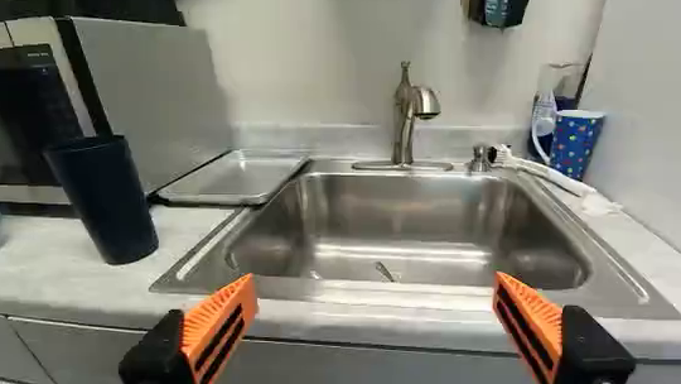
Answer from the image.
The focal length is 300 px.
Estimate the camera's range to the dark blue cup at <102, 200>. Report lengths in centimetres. I'd say 38.3 centimetres.
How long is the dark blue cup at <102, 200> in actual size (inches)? About 7.2 inches, I think.
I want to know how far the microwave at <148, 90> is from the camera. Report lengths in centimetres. I'd say 55.0 centimetres.
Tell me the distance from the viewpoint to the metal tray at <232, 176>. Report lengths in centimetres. That's 72.6 centimetres.
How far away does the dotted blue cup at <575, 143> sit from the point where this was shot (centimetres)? Roughly 63.6 centimetres.
